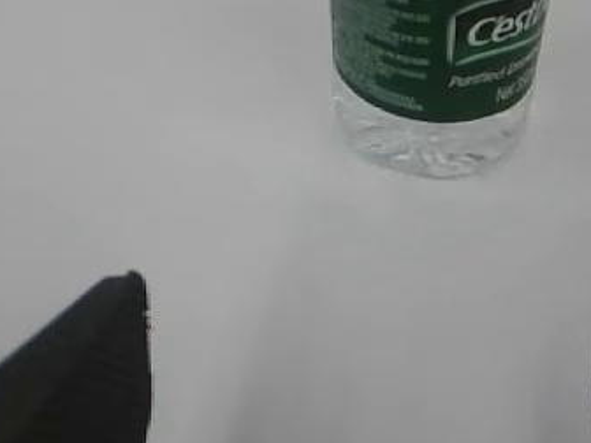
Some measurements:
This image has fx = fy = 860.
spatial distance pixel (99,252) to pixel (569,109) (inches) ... 6
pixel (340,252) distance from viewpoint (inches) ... 9
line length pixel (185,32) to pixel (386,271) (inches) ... 5
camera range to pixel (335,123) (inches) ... 10
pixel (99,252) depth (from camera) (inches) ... 10
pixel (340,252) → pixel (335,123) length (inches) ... 2
